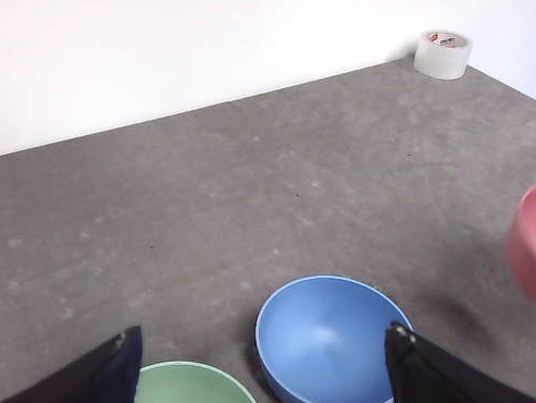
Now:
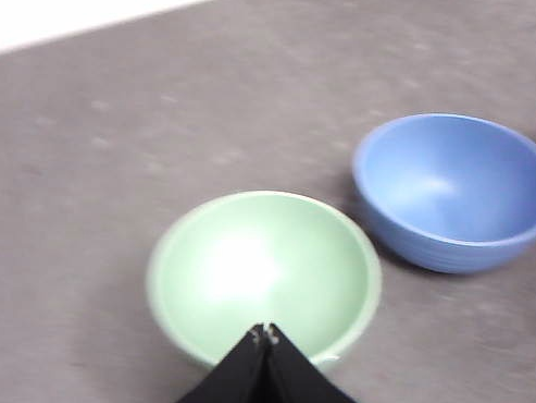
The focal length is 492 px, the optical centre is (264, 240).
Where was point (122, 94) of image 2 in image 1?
[39, 229]
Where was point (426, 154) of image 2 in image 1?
[314, 306]
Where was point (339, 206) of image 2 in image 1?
[242, 351]
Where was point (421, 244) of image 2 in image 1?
out of view
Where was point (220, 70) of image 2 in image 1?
[136, 204]
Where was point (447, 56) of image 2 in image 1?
[336, 194]
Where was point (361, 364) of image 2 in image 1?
out of view
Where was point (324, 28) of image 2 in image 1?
[232, 162]
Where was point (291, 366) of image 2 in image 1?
on the gripper
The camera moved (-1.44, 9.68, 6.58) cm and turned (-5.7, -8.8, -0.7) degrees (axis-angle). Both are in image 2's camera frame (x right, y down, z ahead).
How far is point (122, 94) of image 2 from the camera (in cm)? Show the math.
Same point in image 1: (39, 229)
Lens distortion: small
Corrected for the turn = (39, 229) rotated by (5.7, 8.8, 0.7) degrees = (124, 179)
Disparity in y = 179 - 94 = 85 px
Pixels from centre = 179 - 240 = -61 px
Depth = (focal length * move down - pixels from centre * move ahead) / disparity = (492 * 9.68 - (-61) * 6.58) / 85 = (4762.56 - (-401.38)) / 85 = 5163.94 / 85 = 60.8 cm
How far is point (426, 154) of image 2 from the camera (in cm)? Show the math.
Same point in image 1: (314, 306)
Lens distortion: small
Corrected for the turn = (314, 306) rotated by (5.7, 8.8, 0.7) degrees = (391, 259)
Disparity in y = 259 - 154 = 105 px
Pixels from centre = 259 - 240 = 19 px
Depth = (focal length * move down - pixels from centre * move ahead) / disparity = (492 * 9.68 - 19 * 6.58) / 105 = (4762.56 - 125.02) / 105 = 4637.54 / 105 = 44.2 cm
